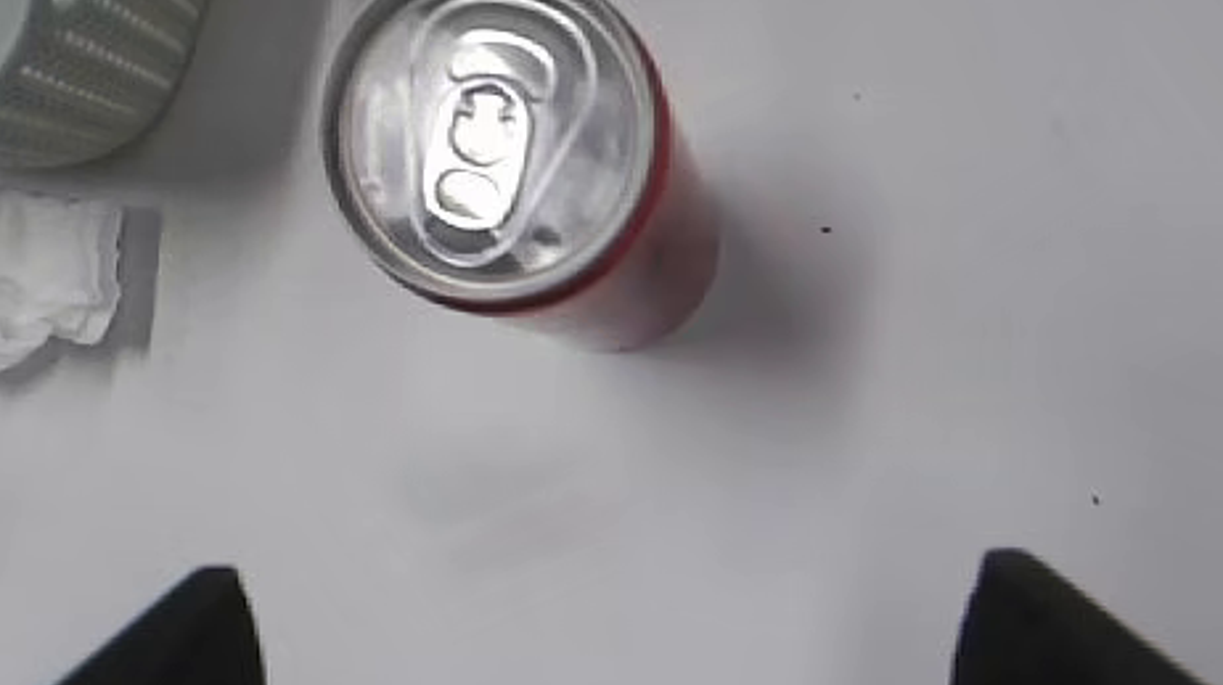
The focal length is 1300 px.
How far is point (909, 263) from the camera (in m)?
0.329
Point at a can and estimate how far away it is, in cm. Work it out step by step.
Pixel: (509, 167)
Edges: (353, 226), (668, 104)
Apparent size = √((668 - 353)² + (226 - 104)²) = 338 px
True size ≈ 5.5 cm
Depth = focal length · true size / apparent size = 1300 · 5.5 / 338 = 21.2 cm
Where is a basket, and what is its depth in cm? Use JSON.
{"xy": [56, 48], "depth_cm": 28.6}
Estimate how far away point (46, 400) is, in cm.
36.5
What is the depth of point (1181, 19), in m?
0.320
